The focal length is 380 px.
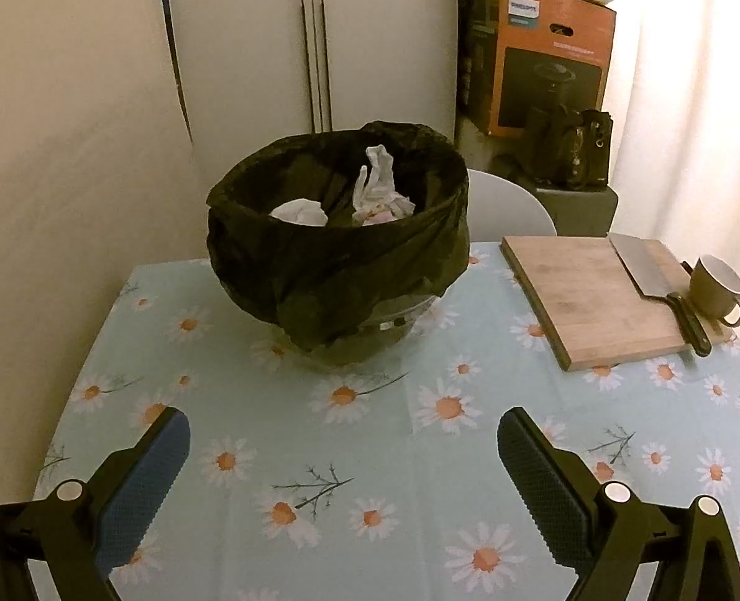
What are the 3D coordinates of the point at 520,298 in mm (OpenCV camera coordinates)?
(199, -2, 479)

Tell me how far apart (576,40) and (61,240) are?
1.358m

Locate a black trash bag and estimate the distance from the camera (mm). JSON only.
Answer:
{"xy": [343, 267], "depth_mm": 275}

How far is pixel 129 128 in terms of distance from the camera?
1.871 ft

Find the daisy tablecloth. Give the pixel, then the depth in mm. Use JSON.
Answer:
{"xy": [379, 496], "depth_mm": 295}

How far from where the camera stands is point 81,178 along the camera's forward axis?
0.435 meters

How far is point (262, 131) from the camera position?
1263 millimetres

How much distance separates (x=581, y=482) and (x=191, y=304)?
0.499m

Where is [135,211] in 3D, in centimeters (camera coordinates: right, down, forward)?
(-43.4, -16.9, 60.6)

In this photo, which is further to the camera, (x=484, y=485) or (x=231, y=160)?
(x=231, y=160)

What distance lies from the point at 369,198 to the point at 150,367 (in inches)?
12.66

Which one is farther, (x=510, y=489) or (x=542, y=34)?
(x=542, y=34)

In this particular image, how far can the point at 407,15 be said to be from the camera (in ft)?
3.373

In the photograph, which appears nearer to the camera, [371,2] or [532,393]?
[532,393]

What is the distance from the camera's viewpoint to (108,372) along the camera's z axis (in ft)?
1.254

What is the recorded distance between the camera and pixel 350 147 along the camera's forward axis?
0.435m

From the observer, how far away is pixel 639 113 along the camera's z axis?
2.730 ft

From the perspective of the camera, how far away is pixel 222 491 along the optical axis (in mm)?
291

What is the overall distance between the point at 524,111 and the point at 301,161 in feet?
3.017
